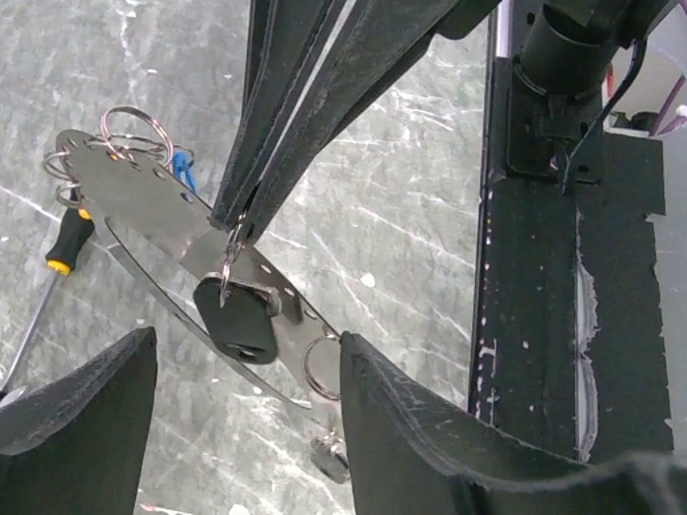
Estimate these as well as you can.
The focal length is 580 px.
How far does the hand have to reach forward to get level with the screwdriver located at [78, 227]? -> Approximately 206 mm.
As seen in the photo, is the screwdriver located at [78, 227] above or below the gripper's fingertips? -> The screwdriver located at [78, 227] appears above the gripper's fingertips in the photo.
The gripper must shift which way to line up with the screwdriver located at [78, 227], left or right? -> From what I can see, left.
